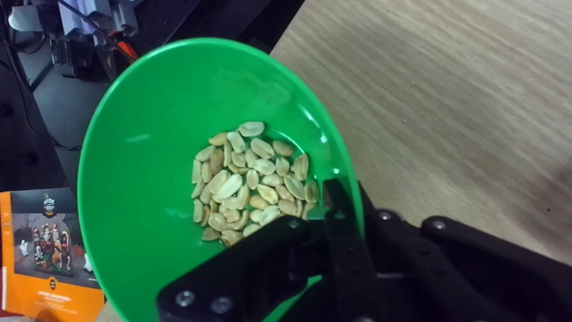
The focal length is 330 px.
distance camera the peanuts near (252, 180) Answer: 19.7 cm.
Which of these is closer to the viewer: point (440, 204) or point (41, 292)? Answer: Point (440, 204).
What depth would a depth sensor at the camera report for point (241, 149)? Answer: 19.8 cm.
